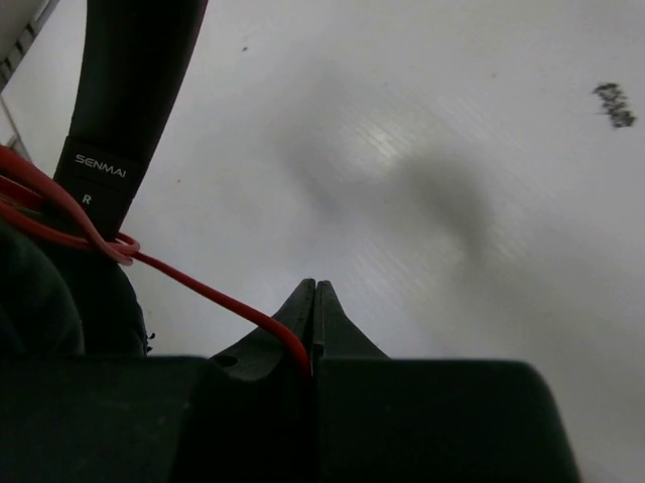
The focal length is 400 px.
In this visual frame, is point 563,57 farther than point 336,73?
No

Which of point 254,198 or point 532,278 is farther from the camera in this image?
point 254,198

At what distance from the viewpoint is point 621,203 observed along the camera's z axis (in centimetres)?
20.8

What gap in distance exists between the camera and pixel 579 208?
8.49 inches

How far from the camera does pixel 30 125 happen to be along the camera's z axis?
46.9cm

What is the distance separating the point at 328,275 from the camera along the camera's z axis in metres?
0.275

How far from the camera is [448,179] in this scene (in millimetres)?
248

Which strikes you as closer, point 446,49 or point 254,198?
point 446,49

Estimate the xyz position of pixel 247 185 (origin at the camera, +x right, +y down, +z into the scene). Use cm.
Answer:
(-6.7, -4.2, 31.6)

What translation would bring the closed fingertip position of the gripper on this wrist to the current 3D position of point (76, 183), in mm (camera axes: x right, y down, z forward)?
(-94, -41, 3)

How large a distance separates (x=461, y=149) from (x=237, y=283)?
0.189 meters

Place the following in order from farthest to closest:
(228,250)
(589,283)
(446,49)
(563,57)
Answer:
(228,250) > (446,49) > (563,57) > (589,283)

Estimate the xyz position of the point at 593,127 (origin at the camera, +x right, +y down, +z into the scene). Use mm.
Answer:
(146, -62, 218)

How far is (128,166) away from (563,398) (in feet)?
0.787

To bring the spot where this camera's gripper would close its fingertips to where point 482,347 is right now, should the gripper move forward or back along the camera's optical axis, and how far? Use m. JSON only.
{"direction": "forward", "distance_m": 0.078}

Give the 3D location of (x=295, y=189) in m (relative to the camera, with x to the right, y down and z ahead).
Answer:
(-0.027, -0.037, 0.296)

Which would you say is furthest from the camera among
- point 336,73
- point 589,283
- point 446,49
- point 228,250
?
point 228,250

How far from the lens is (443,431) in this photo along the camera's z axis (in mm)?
30

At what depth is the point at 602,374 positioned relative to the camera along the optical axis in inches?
7.92

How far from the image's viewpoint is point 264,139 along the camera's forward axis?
31.5 centimetres

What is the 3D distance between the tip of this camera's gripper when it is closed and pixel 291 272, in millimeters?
141

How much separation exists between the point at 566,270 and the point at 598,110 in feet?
0.300

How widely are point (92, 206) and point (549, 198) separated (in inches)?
9.02

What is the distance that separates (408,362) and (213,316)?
30.1cm

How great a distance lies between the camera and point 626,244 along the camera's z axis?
0.204 meters

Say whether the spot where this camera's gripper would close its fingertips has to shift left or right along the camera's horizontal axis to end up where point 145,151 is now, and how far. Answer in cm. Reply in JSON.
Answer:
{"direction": "left", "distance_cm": 7.1}

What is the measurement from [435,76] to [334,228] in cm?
12.2
